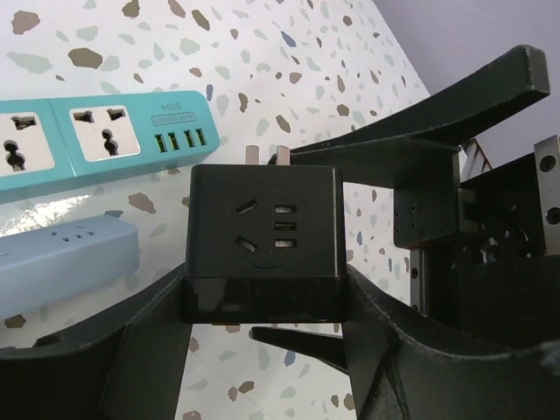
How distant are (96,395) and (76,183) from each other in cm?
18.2

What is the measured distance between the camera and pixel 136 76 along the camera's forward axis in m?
0.26

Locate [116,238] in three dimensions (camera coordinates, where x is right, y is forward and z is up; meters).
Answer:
(-0.094, 0.189, -0.014)

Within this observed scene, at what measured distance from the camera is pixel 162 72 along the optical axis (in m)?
0.28

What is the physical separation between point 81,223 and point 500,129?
0.62 metres

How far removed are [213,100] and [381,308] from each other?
0.848 ft

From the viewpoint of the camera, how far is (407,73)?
1.679 feet

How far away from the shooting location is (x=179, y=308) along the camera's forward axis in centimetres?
11.9

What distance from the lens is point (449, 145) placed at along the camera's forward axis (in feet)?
0.50

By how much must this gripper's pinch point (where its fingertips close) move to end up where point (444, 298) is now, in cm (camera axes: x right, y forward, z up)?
(9.1, 2.7, -2.0)

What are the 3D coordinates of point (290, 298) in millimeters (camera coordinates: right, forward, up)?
(2, 121, -30)

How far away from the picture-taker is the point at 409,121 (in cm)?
15.2

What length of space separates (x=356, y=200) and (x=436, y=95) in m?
0.24

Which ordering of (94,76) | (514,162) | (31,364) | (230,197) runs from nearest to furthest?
(31,364) → (230,197) → (514,162) → (94,76)

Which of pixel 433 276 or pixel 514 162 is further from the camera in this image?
pixel 433 276

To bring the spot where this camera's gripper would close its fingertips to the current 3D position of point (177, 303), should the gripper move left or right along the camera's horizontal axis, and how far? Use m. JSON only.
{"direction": "left", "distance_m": 0.029}

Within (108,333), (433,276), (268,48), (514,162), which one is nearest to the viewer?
(108,333)

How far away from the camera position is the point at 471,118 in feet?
0.44

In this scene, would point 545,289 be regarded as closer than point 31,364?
No

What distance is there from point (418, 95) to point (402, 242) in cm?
41.0

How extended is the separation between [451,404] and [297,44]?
0.39 meters

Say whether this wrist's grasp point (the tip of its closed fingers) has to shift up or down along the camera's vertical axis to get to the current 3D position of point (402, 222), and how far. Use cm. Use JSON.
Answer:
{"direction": "up", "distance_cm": 1.9}

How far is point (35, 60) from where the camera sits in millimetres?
222

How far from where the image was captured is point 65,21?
238 millimetres

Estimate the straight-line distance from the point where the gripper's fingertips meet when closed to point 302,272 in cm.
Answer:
3.0

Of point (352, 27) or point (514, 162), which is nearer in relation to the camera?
point (514, 162)

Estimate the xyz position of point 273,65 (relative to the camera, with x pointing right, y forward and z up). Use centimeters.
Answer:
(-1.3, 35.1, 15.2)
